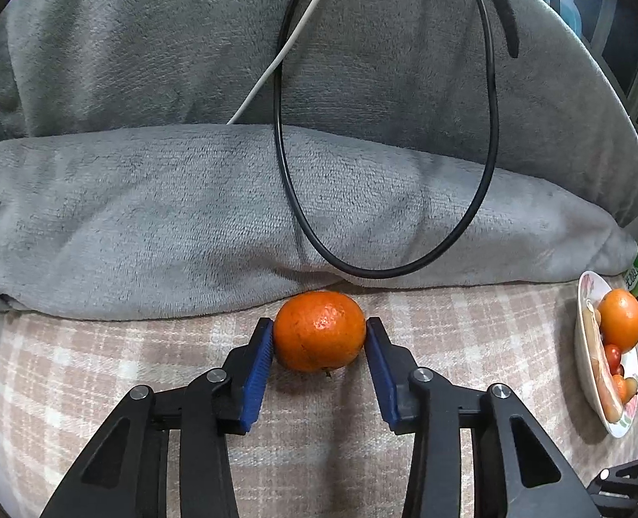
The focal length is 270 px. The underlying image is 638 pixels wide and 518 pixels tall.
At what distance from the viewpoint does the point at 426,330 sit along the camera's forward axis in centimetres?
14.3

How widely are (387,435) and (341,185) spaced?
0.119 metres

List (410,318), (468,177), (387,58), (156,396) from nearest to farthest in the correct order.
1. (156,396)
2. (387,58)
3. (468,177)
4. (410,318)

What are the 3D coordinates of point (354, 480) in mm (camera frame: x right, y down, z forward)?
(16, 102, 91)

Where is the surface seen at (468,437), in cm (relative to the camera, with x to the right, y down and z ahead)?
(8.4, 10.1, 10.8)

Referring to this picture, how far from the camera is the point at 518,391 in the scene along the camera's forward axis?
0.125m

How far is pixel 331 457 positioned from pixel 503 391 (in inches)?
3.11

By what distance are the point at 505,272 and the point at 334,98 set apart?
0.521 feet

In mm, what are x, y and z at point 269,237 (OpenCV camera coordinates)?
(-20, -9, 109)

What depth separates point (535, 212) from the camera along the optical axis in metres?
0.135

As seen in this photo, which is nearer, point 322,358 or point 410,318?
point 322,358

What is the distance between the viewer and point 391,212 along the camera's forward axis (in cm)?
11.3

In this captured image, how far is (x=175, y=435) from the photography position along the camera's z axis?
0.089m

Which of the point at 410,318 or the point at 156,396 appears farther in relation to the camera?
the point at 410,318

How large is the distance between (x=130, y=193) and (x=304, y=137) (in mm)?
85

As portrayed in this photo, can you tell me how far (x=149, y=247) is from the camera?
10.2cm

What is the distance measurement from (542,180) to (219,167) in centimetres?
22.2

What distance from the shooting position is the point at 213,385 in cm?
7.3

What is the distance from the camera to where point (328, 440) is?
0.333 ft

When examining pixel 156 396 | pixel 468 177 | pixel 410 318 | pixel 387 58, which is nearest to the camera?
pixel 156 396

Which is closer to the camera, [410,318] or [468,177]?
[468,177]

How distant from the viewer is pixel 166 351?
110 mm

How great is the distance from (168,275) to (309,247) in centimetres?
6.5
